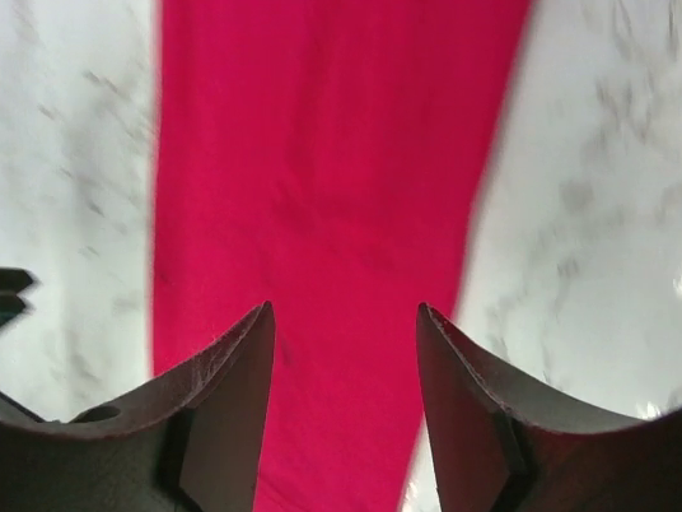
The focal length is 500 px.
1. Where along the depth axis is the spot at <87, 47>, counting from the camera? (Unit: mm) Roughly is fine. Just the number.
341
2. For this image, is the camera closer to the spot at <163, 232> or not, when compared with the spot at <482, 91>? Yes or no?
no
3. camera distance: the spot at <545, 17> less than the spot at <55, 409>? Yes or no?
yes
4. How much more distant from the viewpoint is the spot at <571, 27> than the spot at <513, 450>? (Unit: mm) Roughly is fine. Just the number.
130
